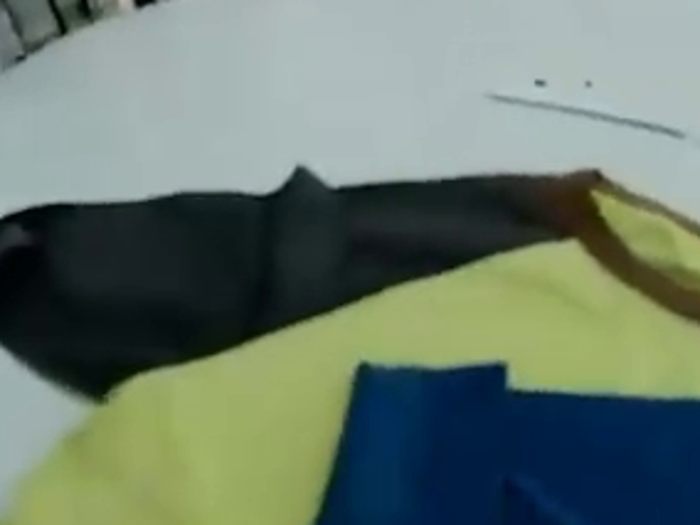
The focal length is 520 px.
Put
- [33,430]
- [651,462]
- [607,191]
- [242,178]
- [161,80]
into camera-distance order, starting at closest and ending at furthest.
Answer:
[651,462], [33,430], [607,191], [242,178], [161,80]

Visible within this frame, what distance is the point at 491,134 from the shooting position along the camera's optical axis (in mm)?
275

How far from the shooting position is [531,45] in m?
0.374

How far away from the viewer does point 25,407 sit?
188 mm

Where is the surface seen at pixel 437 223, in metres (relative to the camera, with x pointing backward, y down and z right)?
(-0.221, -0.017, 0.038)

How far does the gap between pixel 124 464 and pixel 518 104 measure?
283 millimetres

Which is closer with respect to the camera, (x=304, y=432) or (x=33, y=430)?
(x=304, y=432)

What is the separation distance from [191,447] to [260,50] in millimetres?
454

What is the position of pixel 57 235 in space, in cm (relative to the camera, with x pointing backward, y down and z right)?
(-28.4, -2.0, -17.8)

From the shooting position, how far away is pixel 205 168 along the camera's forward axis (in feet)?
1.035

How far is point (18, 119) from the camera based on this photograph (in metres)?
0.624

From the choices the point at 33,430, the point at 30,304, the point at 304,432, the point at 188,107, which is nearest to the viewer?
the point at 304,432

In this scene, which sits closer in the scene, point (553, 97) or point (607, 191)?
point (607, 191)

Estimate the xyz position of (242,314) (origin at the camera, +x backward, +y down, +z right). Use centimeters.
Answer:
(-20.0, 2.0, -4.2)

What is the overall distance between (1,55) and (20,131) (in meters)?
5.017

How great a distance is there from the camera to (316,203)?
244 mm

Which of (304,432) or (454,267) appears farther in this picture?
(454,267)

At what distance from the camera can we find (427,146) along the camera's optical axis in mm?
278

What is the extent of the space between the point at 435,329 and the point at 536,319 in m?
0.035

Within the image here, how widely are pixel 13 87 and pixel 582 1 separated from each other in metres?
1.063

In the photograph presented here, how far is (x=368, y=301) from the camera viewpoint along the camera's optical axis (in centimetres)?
19.1

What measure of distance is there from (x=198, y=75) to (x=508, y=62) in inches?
11.98

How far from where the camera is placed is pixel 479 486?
0.127m
